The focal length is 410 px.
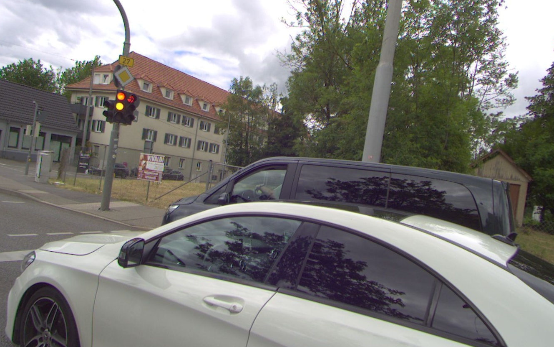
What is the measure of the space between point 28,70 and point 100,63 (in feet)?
43.5

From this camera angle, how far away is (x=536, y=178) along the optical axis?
2076 cm

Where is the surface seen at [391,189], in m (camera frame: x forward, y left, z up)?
(4.49, -1.25, -0.17)

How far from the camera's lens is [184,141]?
58.4m

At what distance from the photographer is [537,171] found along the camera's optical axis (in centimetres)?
2092

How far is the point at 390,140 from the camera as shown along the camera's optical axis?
10991mm

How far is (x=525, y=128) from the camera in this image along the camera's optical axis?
22.8 m

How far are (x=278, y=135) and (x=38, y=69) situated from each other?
98.1ft

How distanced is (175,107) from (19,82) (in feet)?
59.6

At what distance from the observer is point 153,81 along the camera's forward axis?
2157 inches

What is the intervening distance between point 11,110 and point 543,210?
4367cm

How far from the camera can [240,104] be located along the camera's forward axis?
42446mm

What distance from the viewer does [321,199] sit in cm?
244

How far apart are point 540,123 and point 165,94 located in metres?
44.2

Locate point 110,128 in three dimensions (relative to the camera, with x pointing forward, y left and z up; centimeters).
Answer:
(4874, 1984, 516)

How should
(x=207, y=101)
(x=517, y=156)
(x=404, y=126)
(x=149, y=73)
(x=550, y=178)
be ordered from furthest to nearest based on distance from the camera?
(x=207, y=101) → (x=149, y=73) → (x=517, y=156) → (x=550, y=178) → (x=404, y=126)

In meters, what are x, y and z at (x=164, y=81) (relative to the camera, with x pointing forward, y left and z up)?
(57.00, 15.60, 12.19)

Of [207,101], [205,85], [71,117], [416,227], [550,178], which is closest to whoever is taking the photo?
[416,227]

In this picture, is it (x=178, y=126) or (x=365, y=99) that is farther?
(x=178, y=126)

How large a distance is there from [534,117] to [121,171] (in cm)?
2178

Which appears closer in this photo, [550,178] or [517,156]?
[550,178]

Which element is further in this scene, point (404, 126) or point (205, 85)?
point (205, 85)

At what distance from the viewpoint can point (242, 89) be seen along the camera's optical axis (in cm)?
4365
